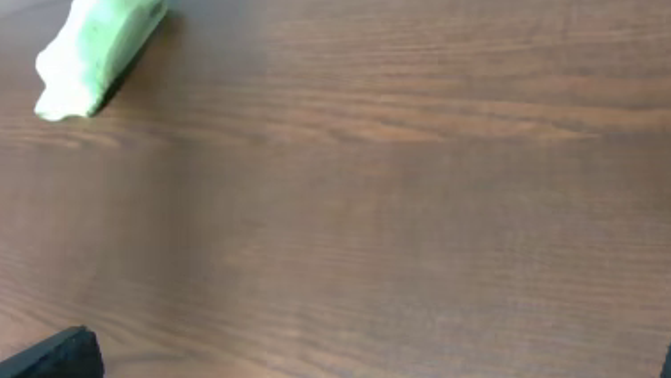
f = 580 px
1. Work out how far the spot at (276,45) is from the camera's viewpoint.
547 mm.
2. camera to the spot at (221,220) distance pls
482 mm.
3. Quick one: depth of the spot at (15,134)?
689 mm.
4. I want to know how far the spot at (157,241) is from the camera.
504 mm.
5. I'd like the distance from the camera to the spot at (312,218).
440 mm.
